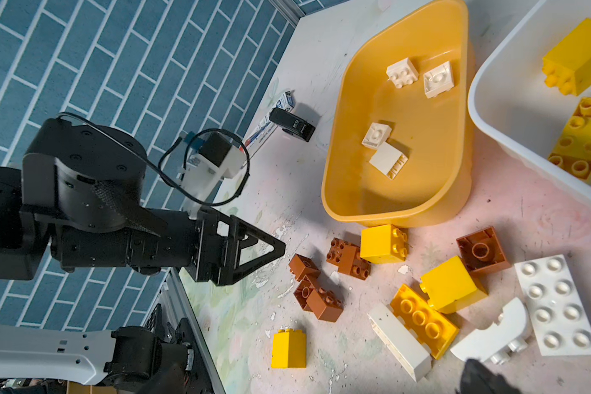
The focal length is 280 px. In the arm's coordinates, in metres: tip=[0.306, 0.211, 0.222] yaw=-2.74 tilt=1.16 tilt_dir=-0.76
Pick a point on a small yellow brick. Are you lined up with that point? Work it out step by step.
Small yellow brick: pixel (289, 357)
Where the gripper would land if it went straight down: (487, 386)
Gap right in the picture ≈ -0.208 m
Gap up in the picture ≈ 0.032 m
Picture right, in the arm's axes = (cos(yaw), sin(yaw)) = (cos(-2.74), sin(-2.74)) = (-0.920, -0.391)
Picture up, in the arm's axes = (-sin(yaw), cos(yaw)) = (0.391, -0.920)
Move = gap right * picture right + gap up * picture up = -0.208 * (-0.920, -0.391) + 0.032 * (0.391, -0.920) = (0.204, 0.052) m
Target = tip + move = (0.306, 0.211) + (0.204, 0.052) = (0.510, 0.263) m
Distance to move = sqrt(0.204^2 + 0.052^2) = 0.211 m
Lined up (within 0.02 m)? 0.211 >= 0.02, so no
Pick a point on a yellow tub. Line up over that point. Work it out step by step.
Yellow tub: pixel (439, 22)
Where the gripper would land if it went straight down: (487, 386)
Gap right in the picture ≈ 0.064 m, after correcting for the viewing angle (in raw pixels, the point is left of the landing spot)
Gap up in the picture ≈ 0.347 m
Picture right, in the arm's axes = (cos(yaw), sin(yaw)) = (cos(-2.74), sin(-2.74)) = (-0.920, -0.391)
Picture up, in the arm's axes = (-sin(yaw), cos(yaw)) = (0.391, -0.920)
Move = gap right * picture right + gap up * picture up = 0.064 * (-0.920, -0.391) + 0.347 * (0.391, -0.920) = (0.077, -0.344) m
Target = tip + move = (0.306, 0.211) + (0.077, -0.344) = (0.383, -0.133) m
Distance to move = sqrt(0.077^2 + (-0.344)^2) = 0.353 m
Lined up to begin with (within 0.02 m)? 0.353 >= 0.02, so no
